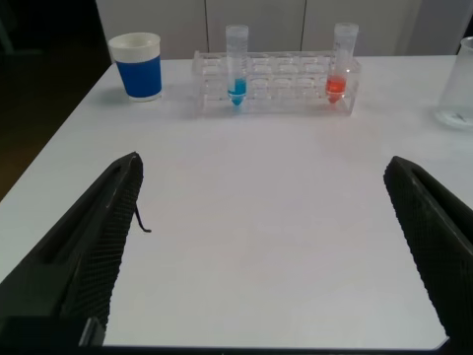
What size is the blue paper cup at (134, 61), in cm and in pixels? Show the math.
Real size ~ 10.8 cm
Opposite edges: (134, 32), (135, 101)
Size in pixels = sqrt((135 - 134)**2 + (101 - 32)**2) = 69 px
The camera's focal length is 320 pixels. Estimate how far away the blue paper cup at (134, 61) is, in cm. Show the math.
Depth = focal length * real size / size in pixels = 320 * 10.8 / 69 = 50.1 cm
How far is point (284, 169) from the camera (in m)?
0.387
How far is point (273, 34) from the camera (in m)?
1.318
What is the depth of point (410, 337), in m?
0.237
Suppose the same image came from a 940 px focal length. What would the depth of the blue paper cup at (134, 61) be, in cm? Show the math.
Depth = focal length * real size / size in pixels = 940 * 10.8 / 69 = 147.1 cm
